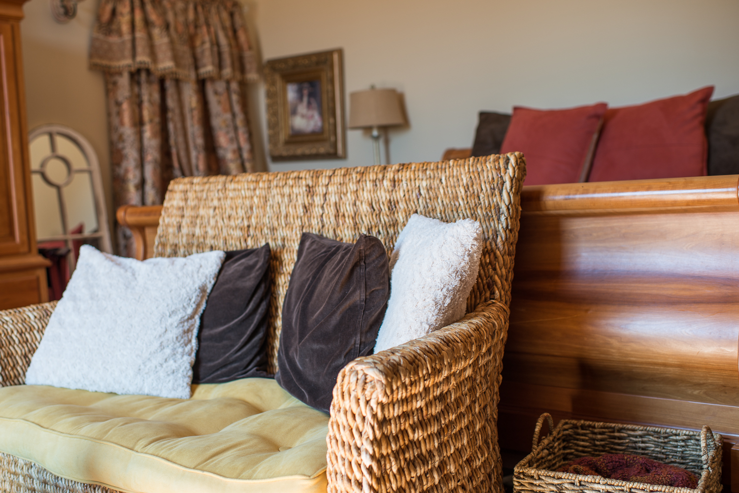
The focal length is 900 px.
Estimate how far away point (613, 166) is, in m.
3.357
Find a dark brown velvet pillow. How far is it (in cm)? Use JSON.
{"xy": [329, 312], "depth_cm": 221.7}
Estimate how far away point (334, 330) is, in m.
2.197
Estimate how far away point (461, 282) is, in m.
2.111
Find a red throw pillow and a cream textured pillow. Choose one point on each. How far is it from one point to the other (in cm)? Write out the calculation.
Red throw pillow: at (653, 139), depth ≈ 331.4 cm
Cream textured pillow: at (126, 325), depth ≈ 242.8 cm
Offset across the image ≈ 181.2 cm
Depth offset = 331.4 − 242.8 = 88.6 cm
Distance = √(offset across the image² + depth offset²) = √(181.2² + 88.6²) = 201.7 cm
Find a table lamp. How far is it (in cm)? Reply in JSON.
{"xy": [375, 113], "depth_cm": 452.1}
